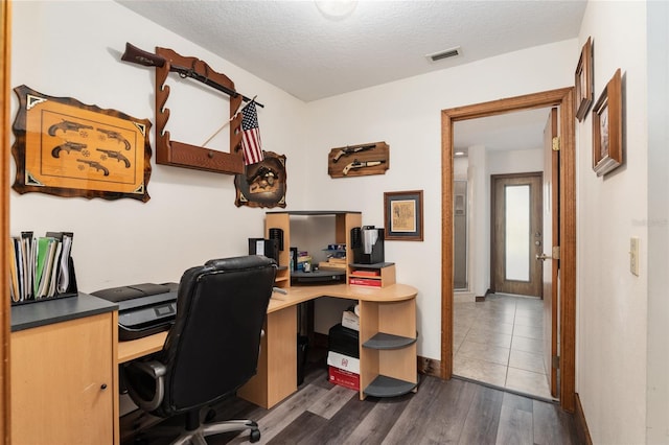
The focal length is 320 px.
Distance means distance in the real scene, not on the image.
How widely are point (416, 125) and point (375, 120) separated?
1.32ft

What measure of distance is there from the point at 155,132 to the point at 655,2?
7.62 ft

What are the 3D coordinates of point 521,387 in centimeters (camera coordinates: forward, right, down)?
(242, 140, 124)

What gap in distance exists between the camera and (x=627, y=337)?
1091mm

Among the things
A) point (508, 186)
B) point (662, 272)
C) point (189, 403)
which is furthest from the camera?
point (508, 186)

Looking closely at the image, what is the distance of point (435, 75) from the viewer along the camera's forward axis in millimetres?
2648

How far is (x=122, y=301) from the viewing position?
5.10ft

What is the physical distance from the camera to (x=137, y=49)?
1839 millimetres

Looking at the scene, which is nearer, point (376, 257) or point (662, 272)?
point (662, 272)

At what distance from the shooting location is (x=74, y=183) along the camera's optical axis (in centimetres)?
166

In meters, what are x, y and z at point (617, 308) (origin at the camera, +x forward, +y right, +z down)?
(1.22, 1.07, 0.33)

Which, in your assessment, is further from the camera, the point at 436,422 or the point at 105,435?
the point at 436,422

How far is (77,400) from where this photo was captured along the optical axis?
1.20 m

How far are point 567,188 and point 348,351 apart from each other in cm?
191

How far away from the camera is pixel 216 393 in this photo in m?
1.53

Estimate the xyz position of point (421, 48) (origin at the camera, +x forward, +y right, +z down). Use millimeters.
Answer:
(2303, 624, -1245)

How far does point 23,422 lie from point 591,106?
2782 mm

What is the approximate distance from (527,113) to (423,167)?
1641 mm

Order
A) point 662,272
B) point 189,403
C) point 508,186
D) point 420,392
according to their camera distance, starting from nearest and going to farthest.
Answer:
point 662,272 < point 189,403 < point 420,392 < point 508,186

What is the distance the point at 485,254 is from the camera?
17.3 feet

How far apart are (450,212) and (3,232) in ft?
8.23

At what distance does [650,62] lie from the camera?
913mm
